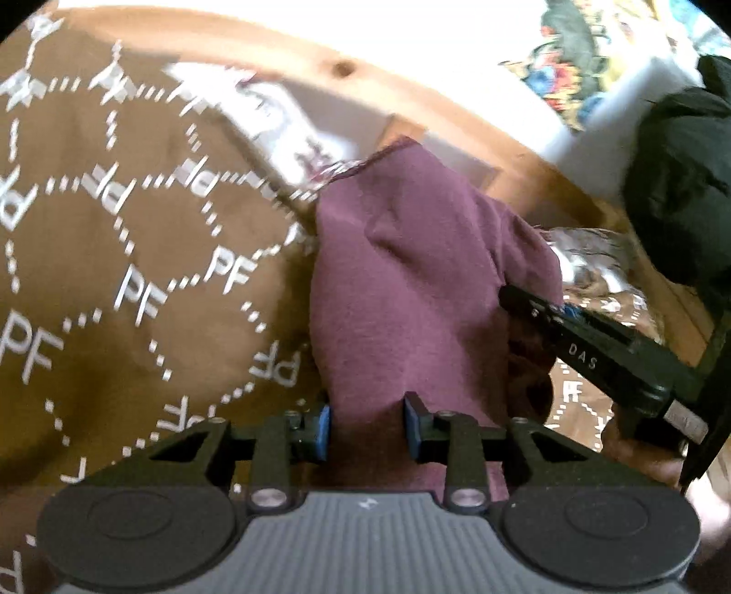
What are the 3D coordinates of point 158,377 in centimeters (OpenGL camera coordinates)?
(-11.7, -3.3, -16.0)

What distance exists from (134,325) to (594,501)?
0.205m

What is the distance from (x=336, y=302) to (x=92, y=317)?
129mm

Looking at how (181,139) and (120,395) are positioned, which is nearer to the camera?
(120,395)

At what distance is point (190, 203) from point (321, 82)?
220mm

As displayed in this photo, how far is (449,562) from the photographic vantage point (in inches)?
1.65

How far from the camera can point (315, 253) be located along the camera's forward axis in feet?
0.858

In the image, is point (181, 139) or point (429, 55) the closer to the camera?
point (181, 139)

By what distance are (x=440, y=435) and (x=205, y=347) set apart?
0.499ft

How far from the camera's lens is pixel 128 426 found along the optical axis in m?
0.131

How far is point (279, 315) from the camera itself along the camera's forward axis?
233 millimetres

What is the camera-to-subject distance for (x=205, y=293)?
200mm

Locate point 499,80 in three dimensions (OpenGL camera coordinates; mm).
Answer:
(197, 360, -393)

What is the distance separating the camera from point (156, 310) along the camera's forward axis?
16.8cm

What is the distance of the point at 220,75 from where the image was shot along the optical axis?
25.3cm

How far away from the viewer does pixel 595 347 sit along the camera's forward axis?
145 millimetres

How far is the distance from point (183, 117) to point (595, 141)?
0.702 m

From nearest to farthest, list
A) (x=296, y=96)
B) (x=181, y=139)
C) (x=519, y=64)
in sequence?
(x=181, y=139) → (x=296, y=96) → (x=519, y=64)

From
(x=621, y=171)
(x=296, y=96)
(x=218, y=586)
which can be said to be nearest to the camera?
(x=218, y=586)

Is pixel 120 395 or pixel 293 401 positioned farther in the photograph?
pixel 293 401

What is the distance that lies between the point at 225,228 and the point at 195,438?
7.06 inches

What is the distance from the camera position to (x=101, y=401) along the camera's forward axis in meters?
0.124

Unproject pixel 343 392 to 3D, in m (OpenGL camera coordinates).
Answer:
(-0.011, -0.032, -0.143)
